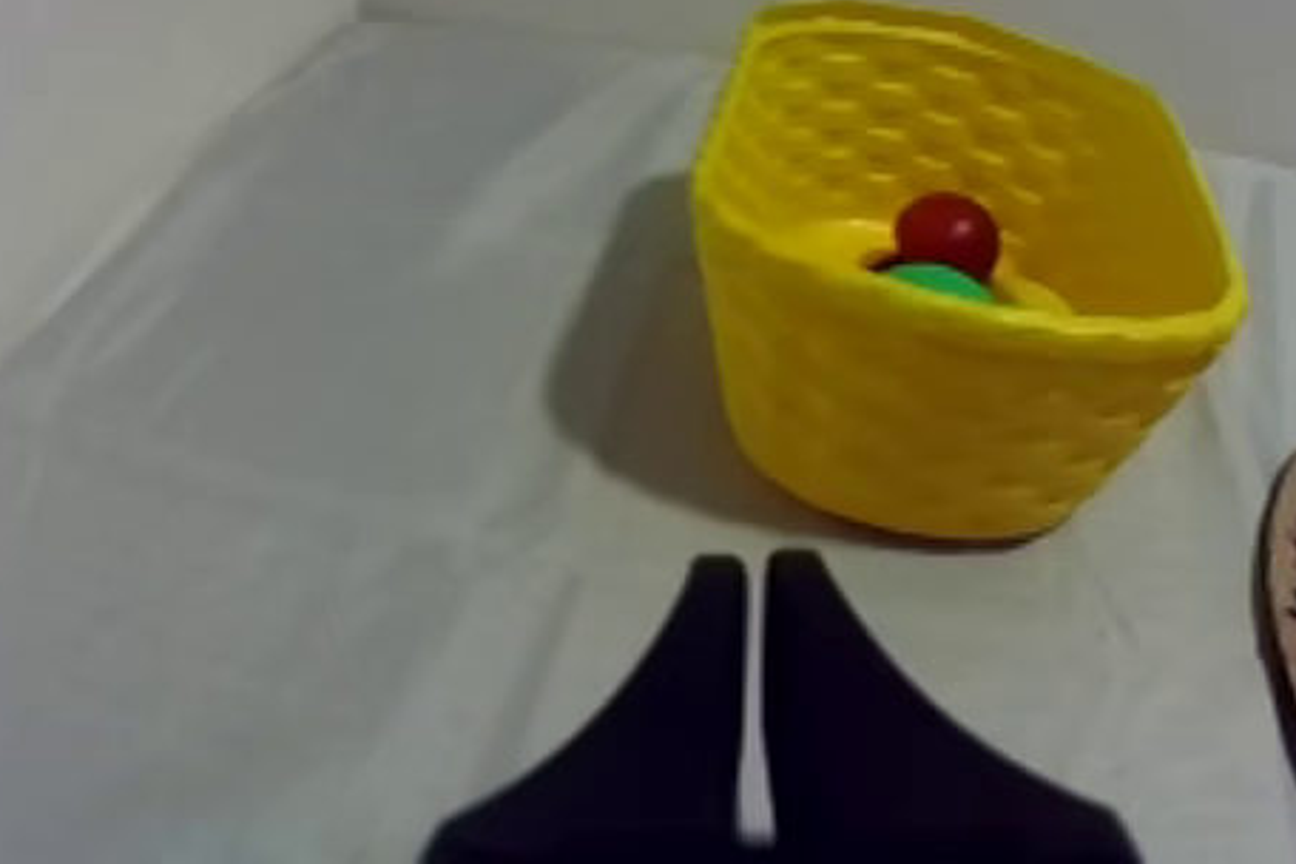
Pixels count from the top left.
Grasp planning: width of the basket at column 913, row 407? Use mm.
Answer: around 158 millimeters
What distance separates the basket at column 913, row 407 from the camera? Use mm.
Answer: around 308 millimeters
